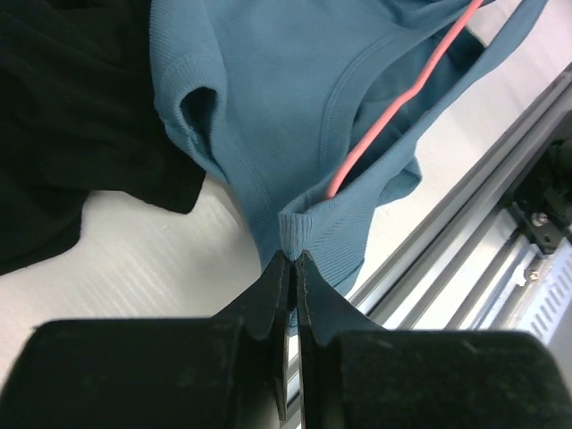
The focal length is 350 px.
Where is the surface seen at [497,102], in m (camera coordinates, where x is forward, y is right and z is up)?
(0.352, 0.211, 0.115)

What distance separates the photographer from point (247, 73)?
20.0 cm

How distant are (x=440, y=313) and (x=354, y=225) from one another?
0.417ft

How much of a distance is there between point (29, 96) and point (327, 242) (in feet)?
0.46

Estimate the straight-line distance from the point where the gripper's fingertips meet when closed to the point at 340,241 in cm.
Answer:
4.0

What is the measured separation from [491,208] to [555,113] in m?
0.18

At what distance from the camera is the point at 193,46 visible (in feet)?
0.53

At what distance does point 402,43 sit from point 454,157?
117 millimetres

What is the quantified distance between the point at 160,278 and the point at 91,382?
165 mm

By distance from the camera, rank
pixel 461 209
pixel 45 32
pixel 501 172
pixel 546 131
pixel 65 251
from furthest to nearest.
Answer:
pixel 546 131 → pixel 501 172 → pixel 461 209 → pixel 65 251 → pixel 45 32

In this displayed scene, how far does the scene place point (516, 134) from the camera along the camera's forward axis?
358 millimetres

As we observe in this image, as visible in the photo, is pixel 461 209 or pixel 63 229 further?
pixel 461 209

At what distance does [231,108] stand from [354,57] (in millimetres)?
92

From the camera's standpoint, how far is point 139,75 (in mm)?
168

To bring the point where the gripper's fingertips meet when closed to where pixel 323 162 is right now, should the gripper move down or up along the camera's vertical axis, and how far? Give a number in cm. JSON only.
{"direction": "up", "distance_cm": 5.0}

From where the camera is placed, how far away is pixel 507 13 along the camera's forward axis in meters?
0.40

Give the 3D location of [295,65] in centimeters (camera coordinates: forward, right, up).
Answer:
(21.3, 0.3, 9.2)

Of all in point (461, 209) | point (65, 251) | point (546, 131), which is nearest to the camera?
point (65, 251)

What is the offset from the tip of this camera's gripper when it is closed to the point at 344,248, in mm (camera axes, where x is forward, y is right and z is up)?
(35, 28, 1)

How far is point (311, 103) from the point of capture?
0.688 ft

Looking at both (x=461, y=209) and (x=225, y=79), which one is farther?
(x=461, y=209)

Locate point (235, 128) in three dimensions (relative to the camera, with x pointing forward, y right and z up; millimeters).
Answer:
(196, -31, 49)

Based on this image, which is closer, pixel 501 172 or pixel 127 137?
pixel 127 137

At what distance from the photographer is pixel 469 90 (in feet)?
1.10

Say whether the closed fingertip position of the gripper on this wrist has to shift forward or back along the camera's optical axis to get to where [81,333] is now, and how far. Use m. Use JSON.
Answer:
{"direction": "back", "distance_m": 0.116}

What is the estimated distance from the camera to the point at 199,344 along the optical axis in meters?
0.03

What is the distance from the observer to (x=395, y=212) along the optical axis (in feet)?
0.87
